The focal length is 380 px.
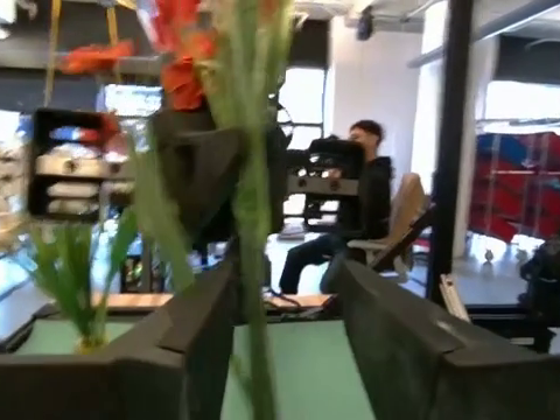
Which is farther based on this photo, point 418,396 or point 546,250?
point 546,250

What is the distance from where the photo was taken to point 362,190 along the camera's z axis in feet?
0.809

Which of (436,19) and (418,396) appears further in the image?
(436,19)

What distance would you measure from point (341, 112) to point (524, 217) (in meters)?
2.373

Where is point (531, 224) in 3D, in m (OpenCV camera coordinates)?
(2.793, 0.164, 4.393)

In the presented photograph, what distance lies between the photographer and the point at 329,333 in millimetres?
675

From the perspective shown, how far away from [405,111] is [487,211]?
148.6cm

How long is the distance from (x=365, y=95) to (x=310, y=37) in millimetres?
954

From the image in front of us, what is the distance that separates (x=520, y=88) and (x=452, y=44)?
195.20 inches

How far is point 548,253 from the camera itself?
76.0 centimetres

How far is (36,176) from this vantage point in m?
0.175

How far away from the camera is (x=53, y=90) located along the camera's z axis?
4068mm

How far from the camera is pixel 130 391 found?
3.7cm

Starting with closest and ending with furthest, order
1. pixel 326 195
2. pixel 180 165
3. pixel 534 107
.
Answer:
pixel 180 165, pixel 326 195, pixel 534 107

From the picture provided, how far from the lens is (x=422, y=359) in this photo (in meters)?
0.065

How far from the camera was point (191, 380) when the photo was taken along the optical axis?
6.0 centimetres

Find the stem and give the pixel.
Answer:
(251, 233)

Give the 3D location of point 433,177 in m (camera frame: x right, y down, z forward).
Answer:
(0.277, -0.058, 0.706)
